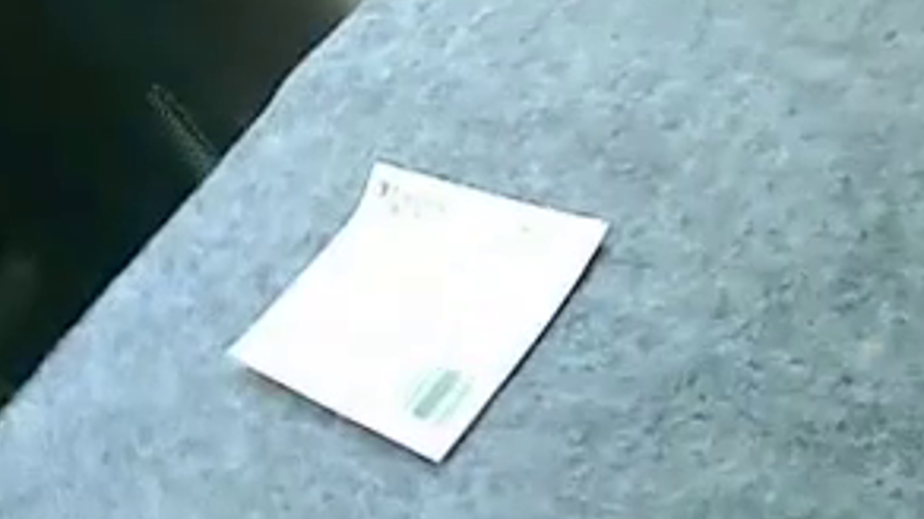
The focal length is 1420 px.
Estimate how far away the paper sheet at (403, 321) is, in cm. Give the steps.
Real size ≈ 6.4 cm
Edges: (334, 409), (500, 198)
Apparent size = √((500 - 334)² + (409 - 198)²) = 268 px
Distance = focal length × real size / apparent size = 1420 × 6.4 / 268 = 33.9 cm
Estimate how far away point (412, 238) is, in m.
0.343
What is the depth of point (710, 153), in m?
0.305
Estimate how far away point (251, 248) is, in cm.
37.6
